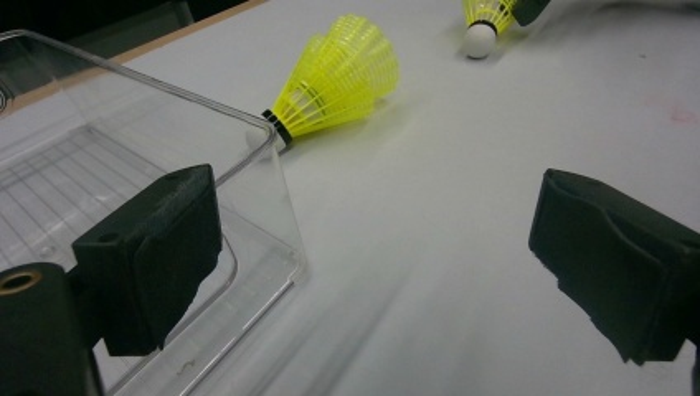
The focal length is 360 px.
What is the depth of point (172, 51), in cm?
41.1
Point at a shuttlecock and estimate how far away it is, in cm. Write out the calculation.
Position in the image: (344, 76)
Edge pixels: (304, 50), (358, 118)
Apparent size = sqrt((358 - 304)^2 + (118 - 50)^2) = 87 px
Real size ≈ 6.1 cm
Depth = focal length * real size / apparent size = 360 * 6.1 / 87 = 25.2 cm
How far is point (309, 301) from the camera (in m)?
0.163
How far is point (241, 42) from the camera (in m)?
0.413
